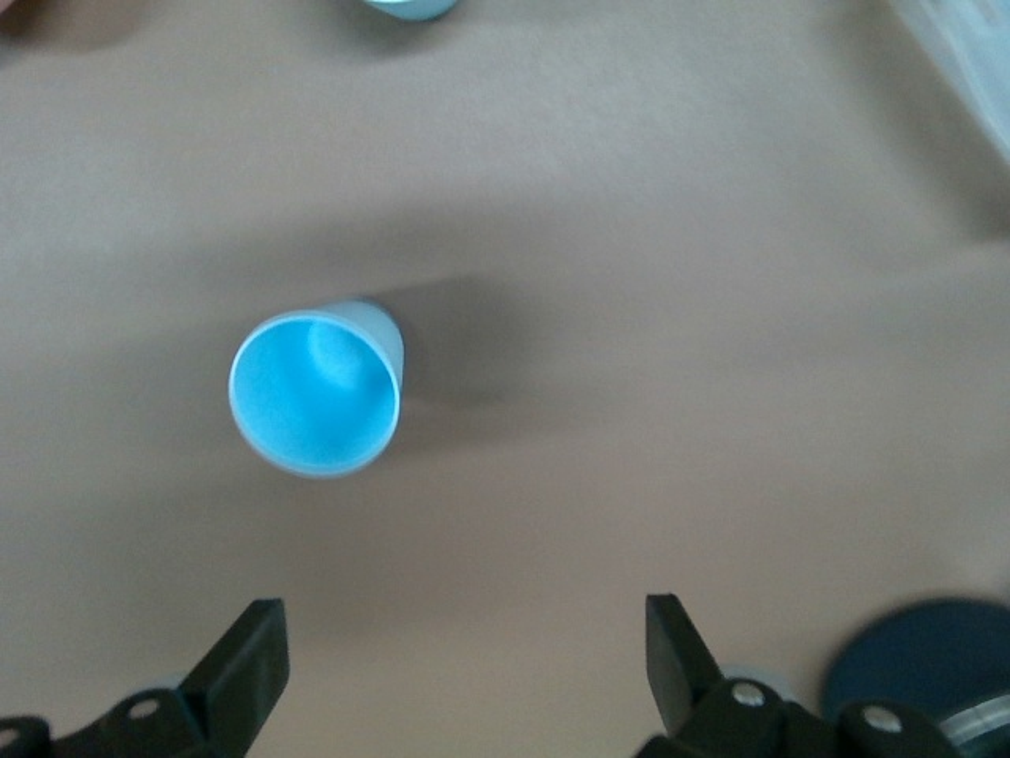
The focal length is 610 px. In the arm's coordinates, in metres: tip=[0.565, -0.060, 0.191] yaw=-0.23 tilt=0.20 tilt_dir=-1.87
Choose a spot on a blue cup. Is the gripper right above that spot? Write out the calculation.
Blue cup: pixel (317, 375)
Where the gripper would land: (490, 376)
Offset right in the image ≈ -0.098 m
Offset up in the image ≈ 0.004 m
Image right, in the arm's axes = (cos(yaw), sin(yaw)) = (cos(-0.23), sin(-0.23)) = (0.974, -0.228)
Image up, in the arm's axes = (-sin(yaw), cos(yaw)) = (0.228, 0.974)
Move = offset right × image right + offset up × image up = -0.098 × (0.974, -0.228) + 0.004 × (0.228, 0.974) = (-0.095, 0.026) m
Target = tip + move = (0.565, -0.060) + (-0.095, 0.026) = (0.470, -0.034) m
Distance to move = √((-0.095)² + 0.026²) = 0.098 m
Lined up (within 0.02 m)? 0.098 ≥ 0.02, so no
